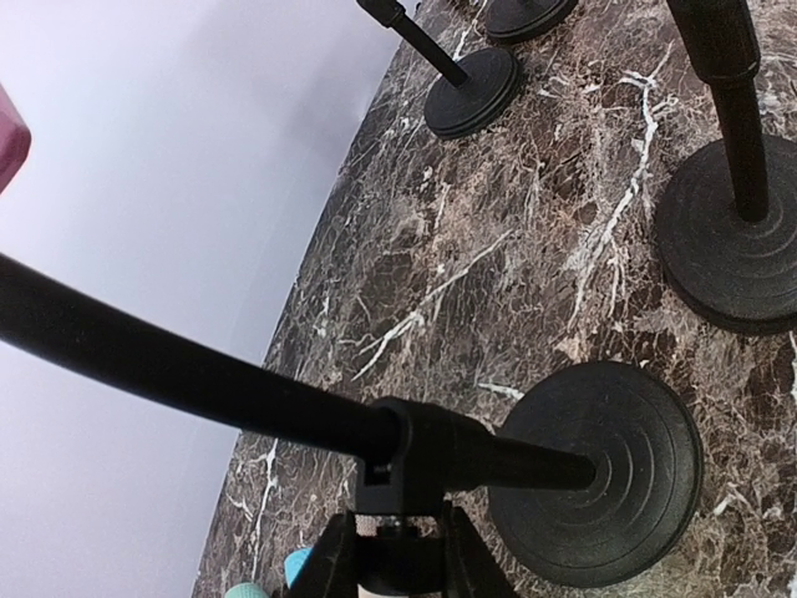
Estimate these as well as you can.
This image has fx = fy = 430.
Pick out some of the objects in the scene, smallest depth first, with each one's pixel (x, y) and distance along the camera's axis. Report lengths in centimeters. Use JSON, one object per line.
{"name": "black microphone stand", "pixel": [594, 475], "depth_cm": 16.5}
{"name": "blue object", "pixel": [294, 562], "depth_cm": 24.7}
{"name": "black microphone stand", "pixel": [472, 91], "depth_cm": 34.5}

